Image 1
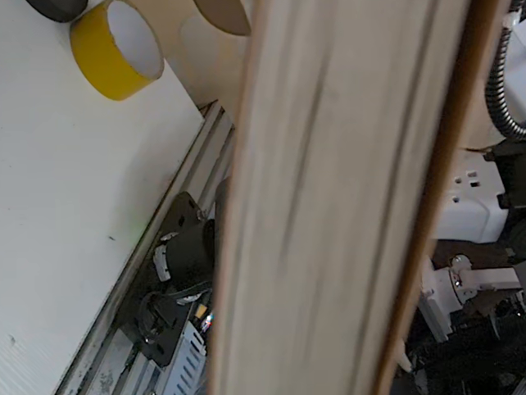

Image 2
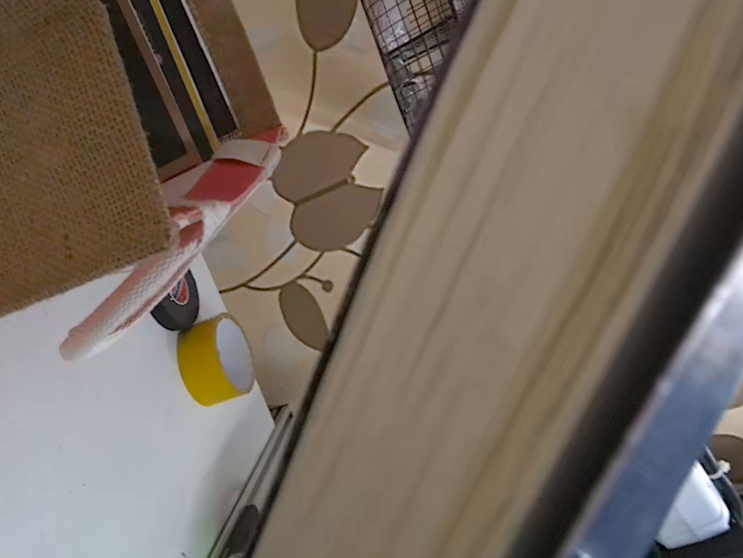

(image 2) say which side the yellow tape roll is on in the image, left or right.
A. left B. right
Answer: A
